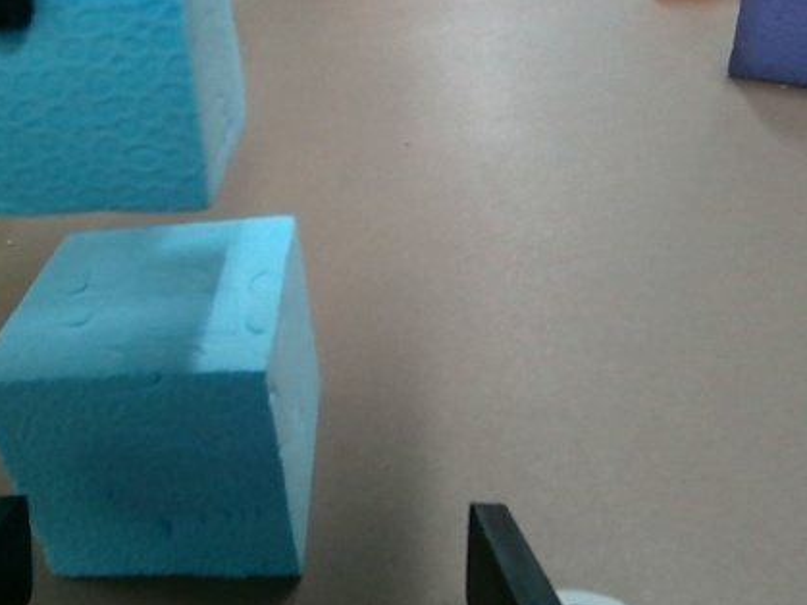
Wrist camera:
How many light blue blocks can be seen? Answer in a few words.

Two light blue blocks.

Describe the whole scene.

Two light blue foam-like blocks are on the left, one above the other in the view, over a plain brownish surface. Part of a dark purple object shows in the top right corner, and dark gripper parts and a bit of something white show along the bottom edge. Most of the middle and right of the surface is empty.

What planar move lines the claw up with the held block at pixel (72, 70), no forward motion?

left by 25 mm; up by 92 mm

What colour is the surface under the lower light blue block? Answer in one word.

Brown

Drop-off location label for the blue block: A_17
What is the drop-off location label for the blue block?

The drop-off location label for the blue block is A_17.

